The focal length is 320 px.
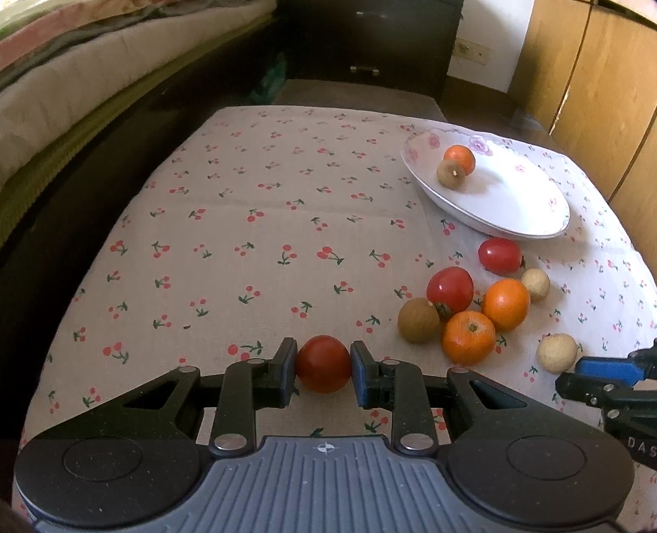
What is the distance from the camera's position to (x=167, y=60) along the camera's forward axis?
11.52 inches

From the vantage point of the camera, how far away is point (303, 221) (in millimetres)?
243

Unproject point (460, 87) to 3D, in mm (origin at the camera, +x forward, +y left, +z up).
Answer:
(1188, -601, 822)

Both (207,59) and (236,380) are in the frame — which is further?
(207,59)

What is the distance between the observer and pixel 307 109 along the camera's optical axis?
15.81 inches

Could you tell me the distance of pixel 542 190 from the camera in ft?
0.936

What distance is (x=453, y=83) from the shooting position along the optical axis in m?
1.183

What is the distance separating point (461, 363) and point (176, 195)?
25.7cm

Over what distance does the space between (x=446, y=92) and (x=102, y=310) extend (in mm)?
1489

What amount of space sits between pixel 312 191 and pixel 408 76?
88.1 cm

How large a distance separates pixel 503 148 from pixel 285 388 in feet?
1.203

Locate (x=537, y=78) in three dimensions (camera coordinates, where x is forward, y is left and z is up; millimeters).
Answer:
(926, -869, 792)

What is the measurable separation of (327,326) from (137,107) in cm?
29.4

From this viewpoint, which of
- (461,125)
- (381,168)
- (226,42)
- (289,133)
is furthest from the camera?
(461,125)

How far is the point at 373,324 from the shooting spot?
0.191 metres

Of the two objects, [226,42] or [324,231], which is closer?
[324,231]

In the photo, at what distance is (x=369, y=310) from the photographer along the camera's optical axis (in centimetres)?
19.8

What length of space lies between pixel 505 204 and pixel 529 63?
126.5 centimetres

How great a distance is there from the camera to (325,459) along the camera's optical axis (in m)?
0.055

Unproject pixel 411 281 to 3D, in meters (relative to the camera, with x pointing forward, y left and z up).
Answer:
(0.217, -0.058, -0.010)

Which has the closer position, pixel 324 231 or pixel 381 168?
pixel 324 231

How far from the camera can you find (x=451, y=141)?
0.330 m

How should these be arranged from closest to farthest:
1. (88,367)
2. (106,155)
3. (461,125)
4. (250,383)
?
(250,383) < (88,367) < (106,155) < (461,125)
